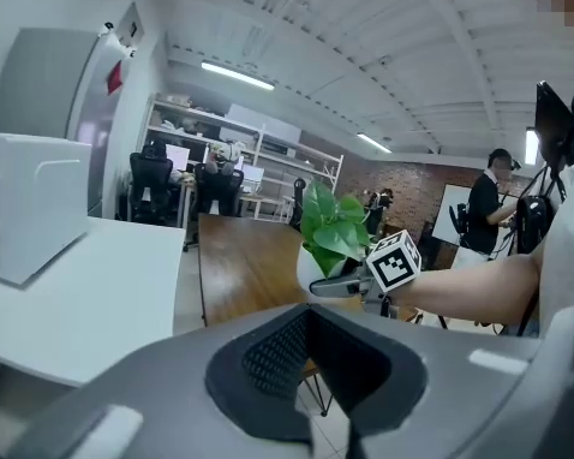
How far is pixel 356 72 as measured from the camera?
1.90 meters

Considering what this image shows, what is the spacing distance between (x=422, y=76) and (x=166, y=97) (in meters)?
3.64

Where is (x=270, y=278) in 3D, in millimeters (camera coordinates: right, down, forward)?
(-49, 145, 539)

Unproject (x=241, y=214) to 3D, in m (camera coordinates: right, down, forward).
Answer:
(-0.801, -0.261, 3.204)

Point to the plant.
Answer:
[332, 227]

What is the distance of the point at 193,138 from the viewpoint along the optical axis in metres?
2.61

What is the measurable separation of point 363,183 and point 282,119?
297.9cm

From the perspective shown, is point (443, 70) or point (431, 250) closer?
point (443, 70)

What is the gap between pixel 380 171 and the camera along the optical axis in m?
4.55

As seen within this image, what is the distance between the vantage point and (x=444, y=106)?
181.5cm

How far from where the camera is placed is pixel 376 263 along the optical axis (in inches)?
10.42

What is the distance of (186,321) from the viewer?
1149 millimetres

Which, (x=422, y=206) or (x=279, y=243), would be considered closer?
(x=279, y=243)

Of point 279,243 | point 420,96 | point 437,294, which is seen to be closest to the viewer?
point 437,294

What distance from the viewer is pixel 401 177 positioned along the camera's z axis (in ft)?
13.13

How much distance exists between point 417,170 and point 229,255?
474.6 cm

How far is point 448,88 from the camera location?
4.700 ft

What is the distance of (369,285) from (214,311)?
30.7 cm
